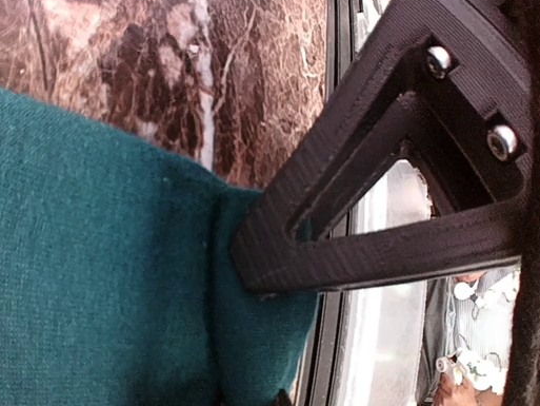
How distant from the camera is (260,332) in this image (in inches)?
3.28

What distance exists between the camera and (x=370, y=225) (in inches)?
9.01

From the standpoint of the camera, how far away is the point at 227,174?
0.10 meters

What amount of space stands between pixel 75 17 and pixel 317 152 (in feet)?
0.19

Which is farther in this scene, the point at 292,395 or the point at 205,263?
the point at 292,395

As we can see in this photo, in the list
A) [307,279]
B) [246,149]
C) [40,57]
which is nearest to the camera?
[40,57]

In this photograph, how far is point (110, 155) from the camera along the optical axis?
0.06 metres

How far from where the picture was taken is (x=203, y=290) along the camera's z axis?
3.34 inches

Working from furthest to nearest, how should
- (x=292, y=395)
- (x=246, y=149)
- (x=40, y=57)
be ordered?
(x=292, y=395), (x=246, y=149), (x=40, y=57)

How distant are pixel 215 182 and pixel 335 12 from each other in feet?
0.59

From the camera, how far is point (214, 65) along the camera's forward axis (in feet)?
0.33

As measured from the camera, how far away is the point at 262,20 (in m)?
0.13

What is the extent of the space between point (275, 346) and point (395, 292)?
25.2 cm

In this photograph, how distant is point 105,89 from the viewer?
67mm

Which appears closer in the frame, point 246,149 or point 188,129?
point 188,129

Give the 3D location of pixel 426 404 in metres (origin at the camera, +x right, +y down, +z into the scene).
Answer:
(0.397, 0.490, 0.743)

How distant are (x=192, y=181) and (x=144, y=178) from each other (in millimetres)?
14

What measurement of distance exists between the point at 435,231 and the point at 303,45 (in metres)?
0.12

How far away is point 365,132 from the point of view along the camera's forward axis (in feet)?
0.25

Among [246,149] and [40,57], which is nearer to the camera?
[40,57]

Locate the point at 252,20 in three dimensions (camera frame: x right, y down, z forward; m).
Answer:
(-0.006, -0.066, 0.120)

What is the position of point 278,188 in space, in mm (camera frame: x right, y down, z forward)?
(2, -3, 81)

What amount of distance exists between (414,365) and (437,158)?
1.608 feet
